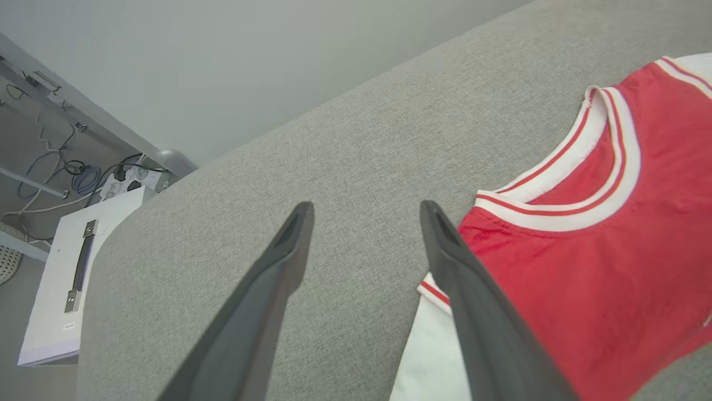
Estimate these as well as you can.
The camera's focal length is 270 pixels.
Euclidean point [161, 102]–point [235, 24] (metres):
0.19
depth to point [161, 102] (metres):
0.46
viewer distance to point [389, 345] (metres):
0.19
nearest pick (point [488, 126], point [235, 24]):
point [488, 126]
